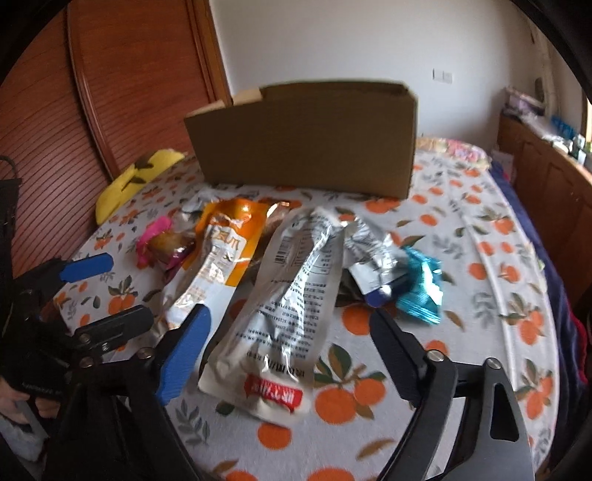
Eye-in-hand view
Q1. Tell me how far into the scene the spot at pixel (116,144) sits, measured from the camera. Use centimetres.
A1. It's 60.4 centimetres away.

Q2. What's the camera's distance to the spot at pixel (232,78)? Use centimetres.
A2. Looks like 175.9 centimetres.

Q3. I want to know how far the spot at pixel (378,135) is from the camera. Use centimetres.
A3. Looks like 20.0 centimetres.

Q4. i need the depth for the spot at pixel (110,241)
Use centimetres.
A4. The depth is 28.9 centimetres.

